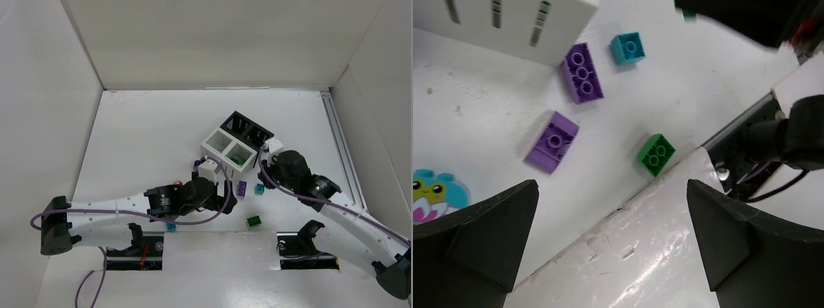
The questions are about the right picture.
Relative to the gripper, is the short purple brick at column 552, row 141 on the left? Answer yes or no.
yes

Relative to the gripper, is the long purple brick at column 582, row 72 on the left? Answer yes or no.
yes

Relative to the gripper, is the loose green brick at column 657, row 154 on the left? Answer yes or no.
no

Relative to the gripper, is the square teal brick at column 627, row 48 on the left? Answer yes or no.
no

